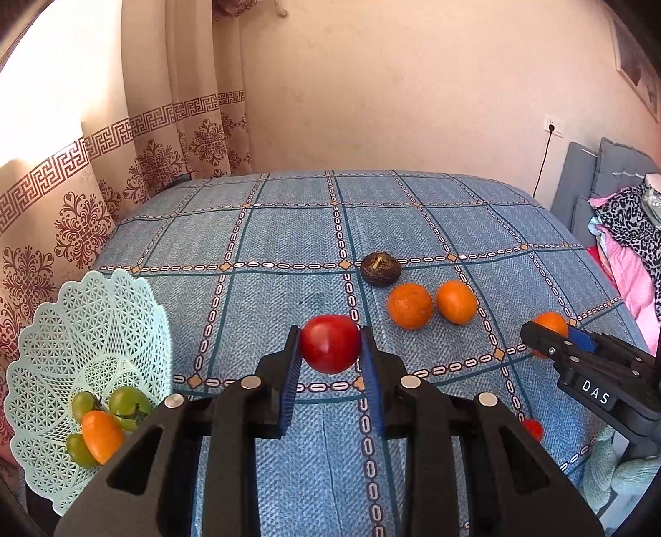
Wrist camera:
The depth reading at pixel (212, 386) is 16.2 cm.
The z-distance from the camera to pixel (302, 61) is 76.0 cm.
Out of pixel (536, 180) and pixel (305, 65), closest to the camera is pixel (305, 65).
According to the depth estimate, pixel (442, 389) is 16.5 cm from the camera.
